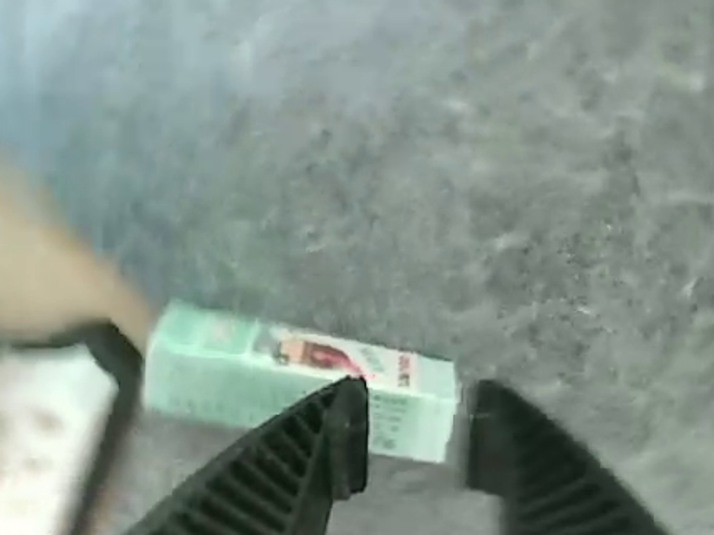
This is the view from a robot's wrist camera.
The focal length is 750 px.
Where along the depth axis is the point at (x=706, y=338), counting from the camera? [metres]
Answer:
0.147
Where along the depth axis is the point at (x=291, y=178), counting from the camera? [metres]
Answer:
0.142
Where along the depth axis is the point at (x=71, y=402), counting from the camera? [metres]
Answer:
0.150
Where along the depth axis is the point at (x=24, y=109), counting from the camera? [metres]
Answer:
0.142
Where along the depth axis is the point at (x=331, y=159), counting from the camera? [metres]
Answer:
0.140
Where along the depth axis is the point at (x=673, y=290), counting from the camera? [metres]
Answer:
0.144
